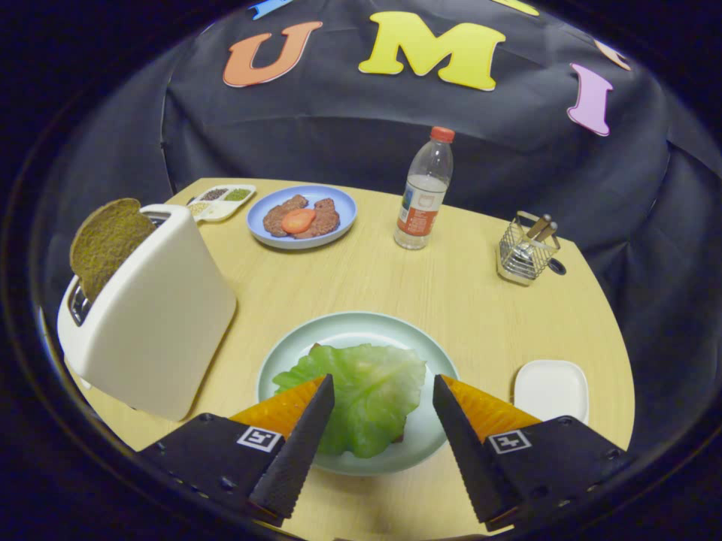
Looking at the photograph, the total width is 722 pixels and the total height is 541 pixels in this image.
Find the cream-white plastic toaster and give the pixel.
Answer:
(154, 315)

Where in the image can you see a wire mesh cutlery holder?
(525,252)

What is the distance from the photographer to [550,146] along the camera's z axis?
0.43 m

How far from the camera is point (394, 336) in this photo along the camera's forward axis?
264 millimetres

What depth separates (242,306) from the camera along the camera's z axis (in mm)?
297

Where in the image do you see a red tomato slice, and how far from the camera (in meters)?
(298, 220), 0.406 meters

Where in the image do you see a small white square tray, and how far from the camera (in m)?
(551,389), 0.205 m

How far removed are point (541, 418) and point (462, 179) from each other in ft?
2.21

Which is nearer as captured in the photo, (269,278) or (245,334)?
(245,334)

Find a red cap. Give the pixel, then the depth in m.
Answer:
(443, 134), 0.259 m

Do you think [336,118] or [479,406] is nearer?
[479,406]

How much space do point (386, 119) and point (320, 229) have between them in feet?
1.35

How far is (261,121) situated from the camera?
52.6 centimetres

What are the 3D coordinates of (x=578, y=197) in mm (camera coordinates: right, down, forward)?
(698, -288, 509)

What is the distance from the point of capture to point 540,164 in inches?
19.31

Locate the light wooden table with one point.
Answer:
(444, 300)

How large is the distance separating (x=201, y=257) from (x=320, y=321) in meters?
0.15

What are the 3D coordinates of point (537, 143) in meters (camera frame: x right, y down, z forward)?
(0.472, -0.419, 0.441)

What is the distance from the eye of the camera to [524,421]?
0.07 meters

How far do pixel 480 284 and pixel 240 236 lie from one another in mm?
435

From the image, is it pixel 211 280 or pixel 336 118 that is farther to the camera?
pixel 336 118

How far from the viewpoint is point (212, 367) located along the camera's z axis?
22.4 centimetres

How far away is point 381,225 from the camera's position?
46.8cm
